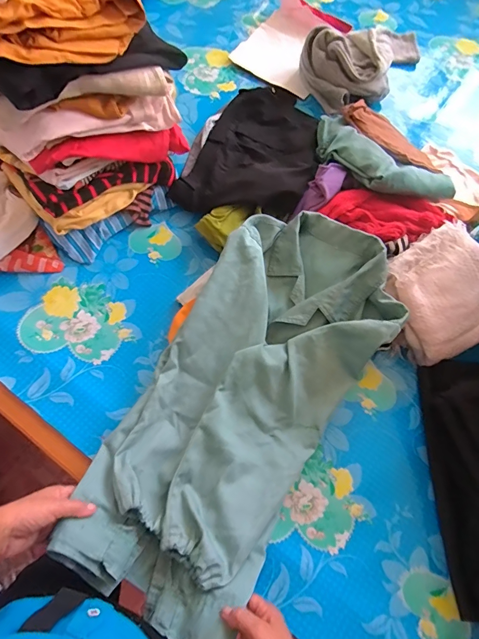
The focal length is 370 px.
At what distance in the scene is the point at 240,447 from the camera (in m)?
0.577

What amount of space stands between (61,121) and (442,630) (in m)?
0.966

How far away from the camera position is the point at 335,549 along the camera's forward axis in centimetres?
58.2

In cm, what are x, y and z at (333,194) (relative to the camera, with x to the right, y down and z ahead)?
(18.2, -24.3, 70.9)

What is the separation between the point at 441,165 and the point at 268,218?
0.470 m

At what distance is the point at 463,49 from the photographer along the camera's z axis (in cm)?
102.5

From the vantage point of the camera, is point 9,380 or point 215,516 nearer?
point 215,516

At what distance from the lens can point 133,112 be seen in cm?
62.8

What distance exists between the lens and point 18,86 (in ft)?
1.562

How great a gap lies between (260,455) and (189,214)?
51.8 centimetres

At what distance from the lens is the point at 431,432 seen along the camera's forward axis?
63.9 cm

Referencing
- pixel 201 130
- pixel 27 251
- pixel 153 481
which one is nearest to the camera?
pixel 153 481

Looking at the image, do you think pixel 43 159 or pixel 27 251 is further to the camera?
pixel 27 251

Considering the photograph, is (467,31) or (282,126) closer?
(282,126)

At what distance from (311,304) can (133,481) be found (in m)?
0.396

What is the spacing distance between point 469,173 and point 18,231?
98.7 centimetres

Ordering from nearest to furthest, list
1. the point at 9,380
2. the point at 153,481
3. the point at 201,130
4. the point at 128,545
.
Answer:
the point at 128,545
the point at 153,481
the point at 9,380
the point at 201,130

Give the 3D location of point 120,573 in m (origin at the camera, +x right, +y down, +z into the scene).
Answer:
(-0.157, 0.337, 0.485)

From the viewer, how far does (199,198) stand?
0.791 metres

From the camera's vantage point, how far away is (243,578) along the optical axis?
0.489 metres

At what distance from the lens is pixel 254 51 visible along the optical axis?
98.1 centimetres

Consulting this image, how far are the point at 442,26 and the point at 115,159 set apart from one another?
103.7cm

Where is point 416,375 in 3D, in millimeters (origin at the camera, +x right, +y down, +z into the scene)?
(333, 105, 690)
